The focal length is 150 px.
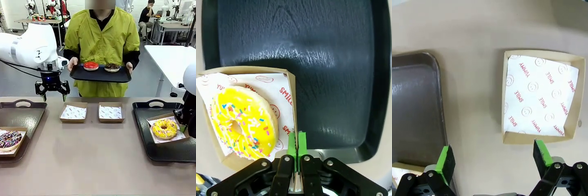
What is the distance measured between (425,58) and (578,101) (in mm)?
260

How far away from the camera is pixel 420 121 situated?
0.821 ft

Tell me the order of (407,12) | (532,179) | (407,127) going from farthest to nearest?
1. (532,179)
2. (407,127)
3. (407,12)

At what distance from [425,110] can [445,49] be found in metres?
0.111

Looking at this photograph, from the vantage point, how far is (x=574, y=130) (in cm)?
22.6

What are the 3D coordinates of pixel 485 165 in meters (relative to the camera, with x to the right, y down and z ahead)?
(-0.009, 0.136, 0.278)

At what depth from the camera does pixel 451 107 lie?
0.246 meters

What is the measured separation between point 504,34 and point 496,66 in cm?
5.2

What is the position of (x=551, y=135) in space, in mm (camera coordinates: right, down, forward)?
(113, 68, 249)

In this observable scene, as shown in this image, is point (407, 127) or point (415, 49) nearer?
point (415, 49)

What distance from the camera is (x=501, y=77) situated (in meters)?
0.233

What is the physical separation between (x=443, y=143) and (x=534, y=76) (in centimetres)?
20.1

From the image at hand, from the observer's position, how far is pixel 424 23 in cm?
21.0

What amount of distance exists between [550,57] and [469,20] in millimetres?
143

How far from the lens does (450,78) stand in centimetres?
23.3

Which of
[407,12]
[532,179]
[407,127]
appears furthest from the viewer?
[532,179]

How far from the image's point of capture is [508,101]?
9.45 inches

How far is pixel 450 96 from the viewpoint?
241mm

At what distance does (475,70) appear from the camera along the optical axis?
0.230 metres

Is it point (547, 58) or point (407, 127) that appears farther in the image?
point (407, 127)

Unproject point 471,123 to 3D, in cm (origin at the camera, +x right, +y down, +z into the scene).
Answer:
(-3.2, 4.5, 25.3)

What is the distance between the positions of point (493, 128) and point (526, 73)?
10.8cm

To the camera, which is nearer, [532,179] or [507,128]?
[507,128]
